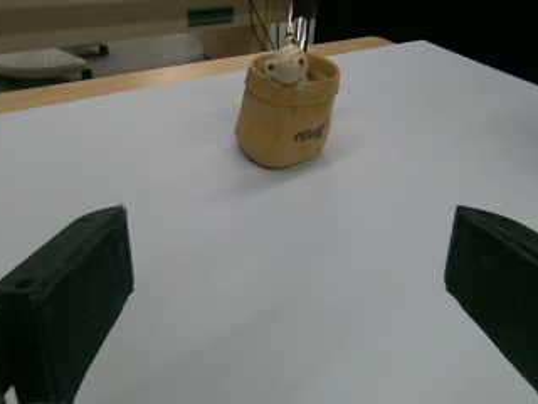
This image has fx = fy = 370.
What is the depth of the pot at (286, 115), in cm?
31.2
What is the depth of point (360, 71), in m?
0.517
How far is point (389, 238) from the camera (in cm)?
26.7
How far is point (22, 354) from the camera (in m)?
0.061
